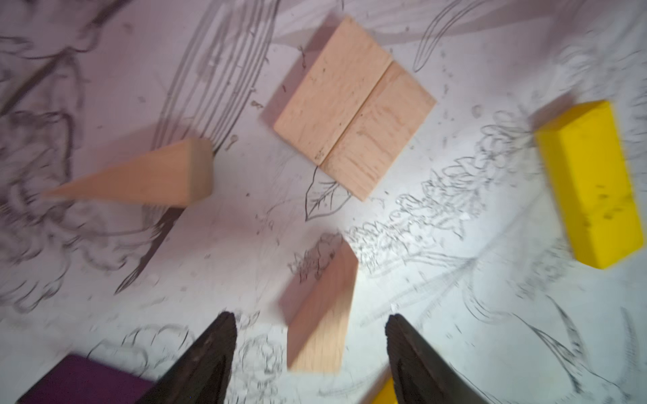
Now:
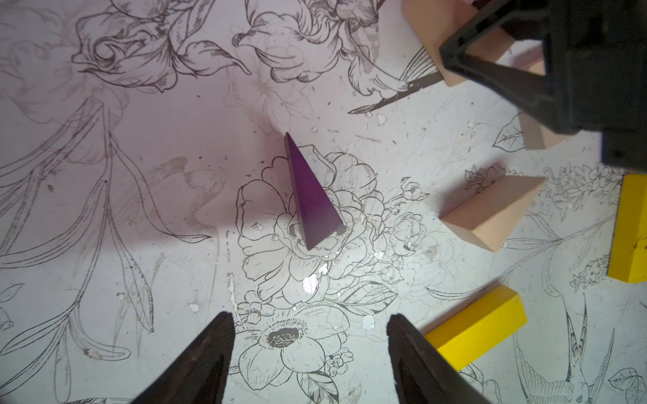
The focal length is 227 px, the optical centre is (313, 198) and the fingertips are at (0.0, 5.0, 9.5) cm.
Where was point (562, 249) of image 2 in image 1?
[484, 268]
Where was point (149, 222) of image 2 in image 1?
out of view
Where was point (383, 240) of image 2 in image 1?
[237, 378]
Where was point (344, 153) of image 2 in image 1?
[138, 330]
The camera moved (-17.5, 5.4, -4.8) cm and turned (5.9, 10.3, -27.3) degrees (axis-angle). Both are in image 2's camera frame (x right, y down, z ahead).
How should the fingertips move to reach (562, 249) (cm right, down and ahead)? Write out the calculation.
In image 1: (484, 268)
Lens distortion: small
With the camera's turn undone = (484, 268) rotated by (-5.9, -10.3, 27.3) degrees = (383, 345)
Shift in x = 383 - 562 = -179 px
Pixels from centre = 383 - 313 = 70 px
Depth = (focal length · move right - pixels from centre · move ahead) / shift = (227 · (-17.5) - 70 · (-4.8)) / (-179) = (-3972.5 - (-336)) / (-179) = -3636.5 / (-179) = 20.3 cm
Right of the camera ≈ 22.4 cm
Down from the camera ≈ 4.3 cm
Offset = (right, down, depth) - fingertips = (22.4, 4.3, 20.3) - (0.0, 5.0, 9.5) = (22.4, -0.7, 10.8) cm
Between the fingers? no
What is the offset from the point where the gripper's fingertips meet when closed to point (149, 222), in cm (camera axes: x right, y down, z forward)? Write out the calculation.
In image 1: out of view, so can't triangulate
Depth by eye ≈ 14.1 cm
Right of the camera = (x - centre x) · depth / focal length = (149 - 313) · 14.1 / 227 = -10.2 cm
Down from the camera = (y - centre y) · depth / focal length = (222 - 198) · 14.1 / 227 = 1.5 cm
Offset = (right, down, depth) - fingertips = (-10.2, 1.5, 14.1) - (0.0, 5.0, 9.5) = (-10.2, -3.5, 4.6) cm
Between the fingers? no
